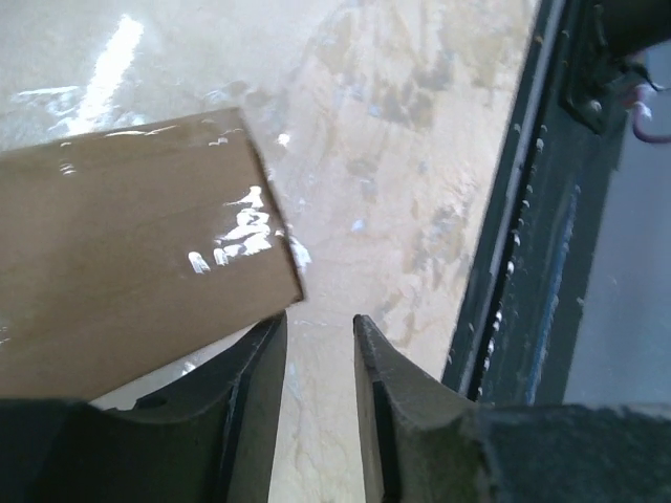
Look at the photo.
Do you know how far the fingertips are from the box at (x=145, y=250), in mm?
Something like 67 mm.
